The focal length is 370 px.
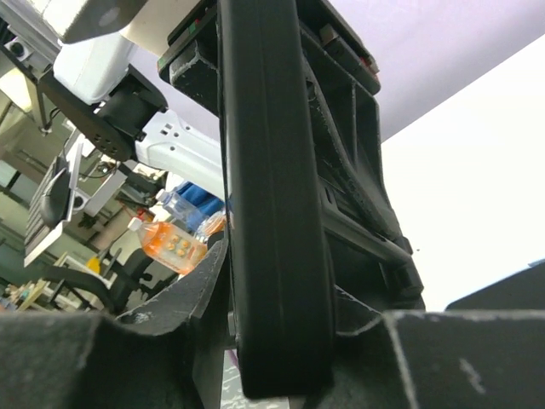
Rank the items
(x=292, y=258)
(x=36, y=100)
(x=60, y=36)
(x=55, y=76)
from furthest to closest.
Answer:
(x=36, y=100)
(x=55, y=76)
(x=60, y=36)
(x=292, y=258)

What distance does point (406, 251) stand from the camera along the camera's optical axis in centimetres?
19.4

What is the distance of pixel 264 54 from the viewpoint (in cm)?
7.8

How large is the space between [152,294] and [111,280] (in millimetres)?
423

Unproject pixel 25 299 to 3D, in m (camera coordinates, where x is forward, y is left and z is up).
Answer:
(4.005, 2.781, -1.071)

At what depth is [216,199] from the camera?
1022 millimetres

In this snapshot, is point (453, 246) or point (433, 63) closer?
point (453, 246)

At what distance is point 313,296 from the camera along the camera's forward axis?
0.209 feet

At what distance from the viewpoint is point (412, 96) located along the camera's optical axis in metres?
0.675

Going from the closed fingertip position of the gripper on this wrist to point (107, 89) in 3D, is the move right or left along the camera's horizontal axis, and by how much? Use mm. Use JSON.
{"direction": "left", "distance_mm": 174}

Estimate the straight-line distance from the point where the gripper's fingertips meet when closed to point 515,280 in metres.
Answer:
0.302

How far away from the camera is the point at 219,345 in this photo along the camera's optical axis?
0.110m

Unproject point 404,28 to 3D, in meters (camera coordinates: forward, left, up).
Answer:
(0.607, -0.214, 0.287)

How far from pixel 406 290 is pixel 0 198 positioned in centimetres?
580.7

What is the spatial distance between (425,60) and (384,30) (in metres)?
0.091

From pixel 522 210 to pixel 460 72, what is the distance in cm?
34.6

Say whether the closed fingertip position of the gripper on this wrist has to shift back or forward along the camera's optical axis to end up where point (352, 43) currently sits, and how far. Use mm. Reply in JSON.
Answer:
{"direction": "forward", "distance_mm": 38}

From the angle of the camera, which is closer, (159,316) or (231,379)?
(159,316)

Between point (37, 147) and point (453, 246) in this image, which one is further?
point (37, 147)

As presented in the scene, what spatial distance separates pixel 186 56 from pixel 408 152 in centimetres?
51.9

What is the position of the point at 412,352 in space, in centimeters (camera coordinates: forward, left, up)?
(3.3, -1.2, -1.3)

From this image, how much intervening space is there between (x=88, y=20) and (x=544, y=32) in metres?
0.707

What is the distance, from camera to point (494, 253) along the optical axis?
384 mm

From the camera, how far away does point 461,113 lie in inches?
22.41

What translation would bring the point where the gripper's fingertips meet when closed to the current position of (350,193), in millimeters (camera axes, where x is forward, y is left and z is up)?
(20, -43, 22)

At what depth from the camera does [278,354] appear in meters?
0.061

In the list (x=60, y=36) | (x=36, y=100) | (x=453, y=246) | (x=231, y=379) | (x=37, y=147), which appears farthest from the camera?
(x=37, y=147)
